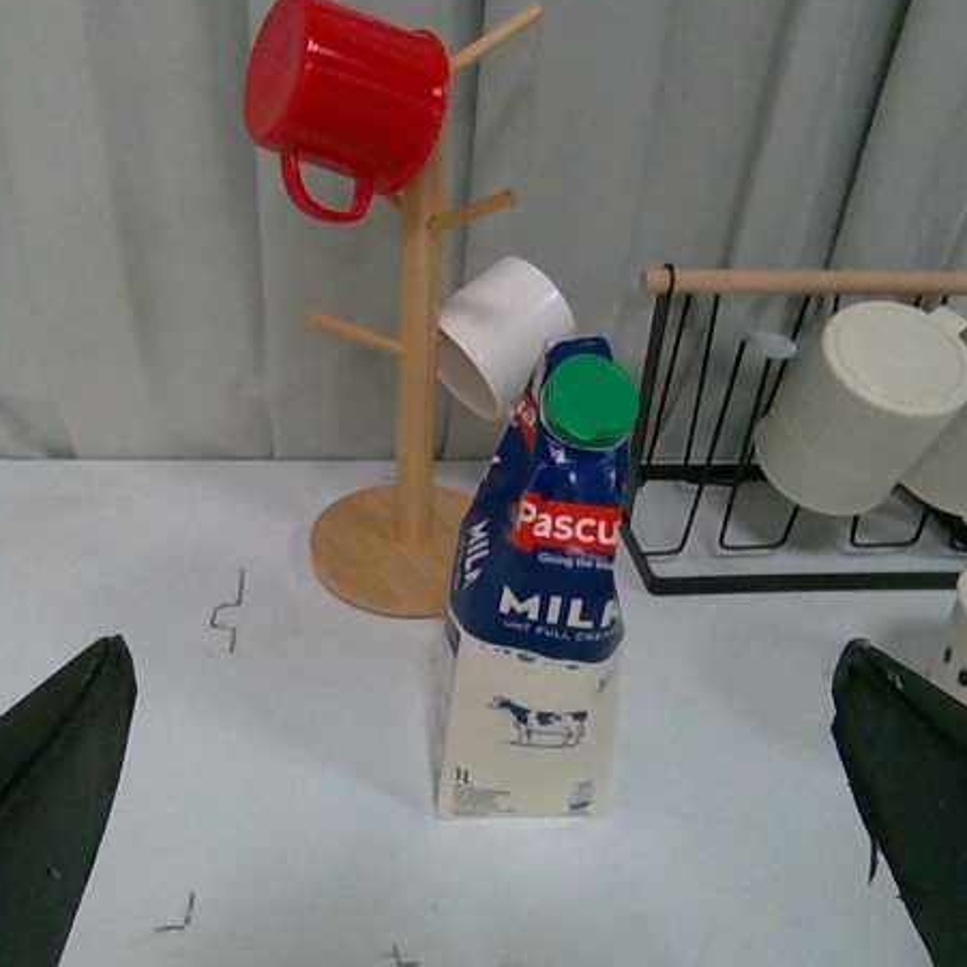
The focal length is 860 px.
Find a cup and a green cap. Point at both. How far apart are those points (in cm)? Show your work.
Cup: at (344, 97), depth: about 35.7 cm
Green cap: at (588, 393), depth: about 28.6 cm
Difference across the image: about 15.5 cm
Depth difference = 35.7 - 28.6 = 7.1 cm
Distance = sqrt(difference across the image^2 + depth difference^2) = sqrt(15.5^2 + 7.1^2) = 17.0 cm
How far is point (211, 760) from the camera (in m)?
0.405
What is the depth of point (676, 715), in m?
0.434
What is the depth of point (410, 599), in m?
0.487
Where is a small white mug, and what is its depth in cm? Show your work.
Position in the image: (858, 408)
Opposite edges: (783, 494), (939, 311)
Size in pixels = sqrt((939 - 783)^2 + (494 - 311)^2) = 240 px
Actual size: about 12.4 cm
Depth = focal length * actual size / size in pixels = 860 * 12.4 / 240 = 44.4 cm
